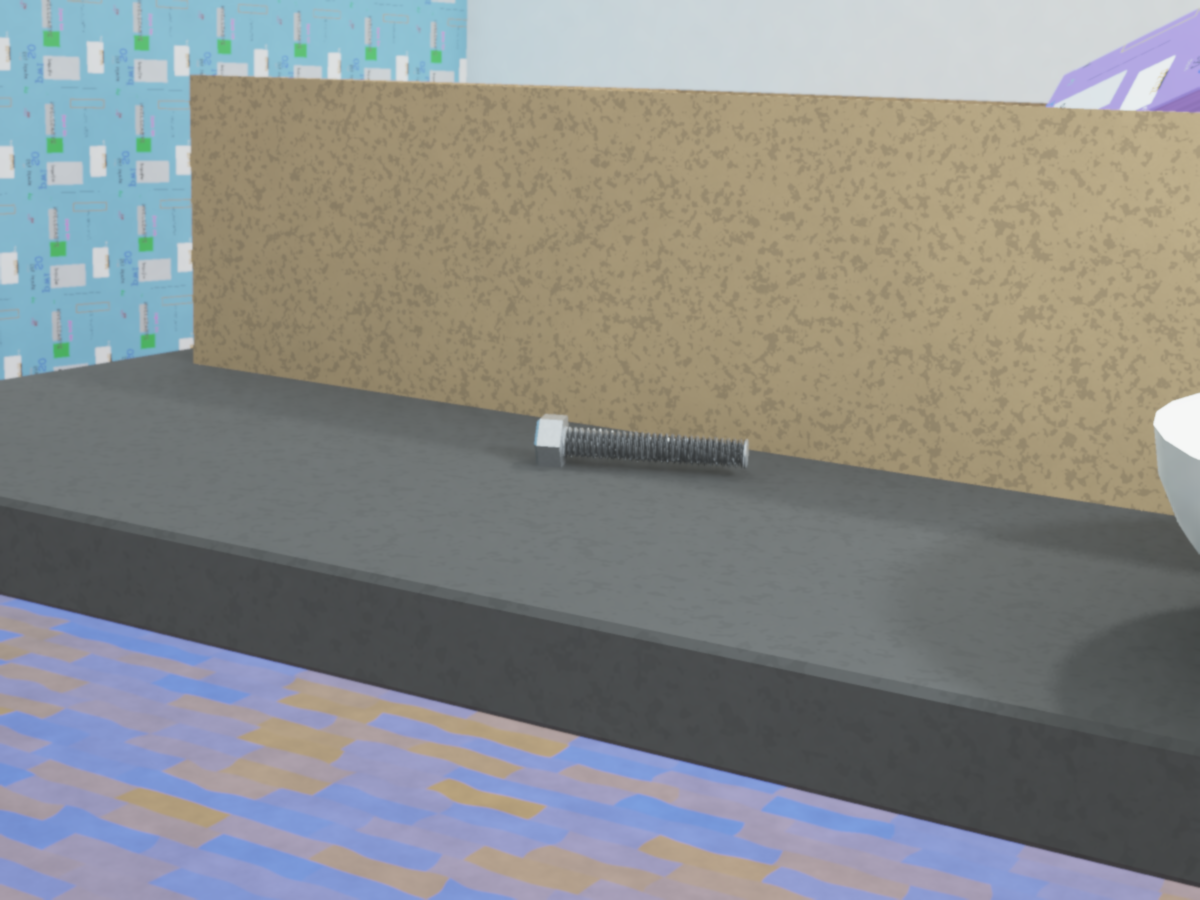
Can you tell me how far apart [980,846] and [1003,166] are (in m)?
1.67

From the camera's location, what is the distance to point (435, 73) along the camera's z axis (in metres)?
4.46

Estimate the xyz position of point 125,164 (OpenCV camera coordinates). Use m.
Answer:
(-1.054, -0.634, 3.814)

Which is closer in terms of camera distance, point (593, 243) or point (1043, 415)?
point (1043, 415)

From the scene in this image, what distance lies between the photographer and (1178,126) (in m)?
0.50

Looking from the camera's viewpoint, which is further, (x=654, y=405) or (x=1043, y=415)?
(x=654, y=405)

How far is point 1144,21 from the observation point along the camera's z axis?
330.6 centimetres

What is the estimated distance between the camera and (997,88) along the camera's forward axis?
353.0 cm

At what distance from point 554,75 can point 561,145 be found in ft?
12.50

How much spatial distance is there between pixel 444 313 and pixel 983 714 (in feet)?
1.14

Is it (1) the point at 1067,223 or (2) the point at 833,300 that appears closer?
(1) the point at 1067,223

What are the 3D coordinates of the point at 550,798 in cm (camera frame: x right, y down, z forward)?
(-6.2, 44.0, 216.6)

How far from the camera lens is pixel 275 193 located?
69.0 cm

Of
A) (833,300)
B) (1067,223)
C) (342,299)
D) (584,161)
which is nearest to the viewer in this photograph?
(1067,223)

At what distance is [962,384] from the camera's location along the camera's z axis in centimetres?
55.1

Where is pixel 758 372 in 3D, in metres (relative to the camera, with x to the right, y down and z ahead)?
(0.054, -0.027, 0.589)

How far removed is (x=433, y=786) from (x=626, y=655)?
184.7 cm

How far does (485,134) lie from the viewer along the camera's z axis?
632 mm

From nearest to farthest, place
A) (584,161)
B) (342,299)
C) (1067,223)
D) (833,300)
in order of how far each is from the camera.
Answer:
1. (1067,223)
2. (833,300)
3. (584,161)
4. (342,299)

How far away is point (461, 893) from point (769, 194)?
1.47 m

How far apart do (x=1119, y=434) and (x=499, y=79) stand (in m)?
4.07

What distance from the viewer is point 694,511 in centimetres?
50.6

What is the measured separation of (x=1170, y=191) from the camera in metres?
0.51
